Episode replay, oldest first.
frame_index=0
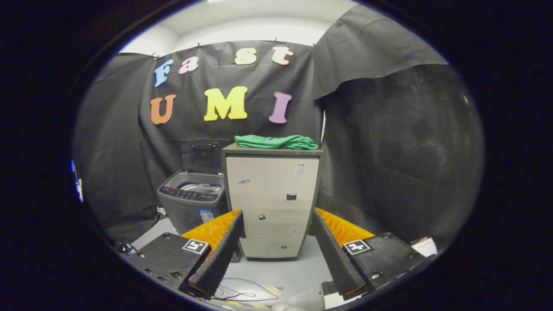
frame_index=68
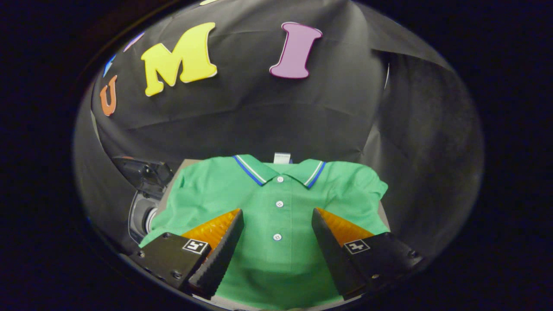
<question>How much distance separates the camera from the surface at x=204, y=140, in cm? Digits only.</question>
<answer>59.7</answer>
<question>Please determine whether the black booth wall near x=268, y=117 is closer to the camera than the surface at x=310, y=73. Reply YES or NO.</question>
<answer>NO</answer>
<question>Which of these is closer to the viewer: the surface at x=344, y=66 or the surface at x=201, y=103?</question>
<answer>surface at x=344, y=66</answer>
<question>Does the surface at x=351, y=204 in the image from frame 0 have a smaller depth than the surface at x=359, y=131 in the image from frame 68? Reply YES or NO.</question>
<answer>NO</answer>
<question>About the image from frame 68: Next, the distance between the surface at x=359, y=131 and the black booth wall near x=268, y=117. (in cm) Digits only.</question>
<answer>38.9</answer>
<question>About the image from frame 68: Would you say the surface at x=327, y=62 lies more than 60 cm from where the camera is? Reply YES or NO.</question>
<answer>NO</answer>
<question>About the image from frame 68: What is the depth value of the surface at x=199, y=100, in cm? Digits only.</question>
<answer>44.2</answer>
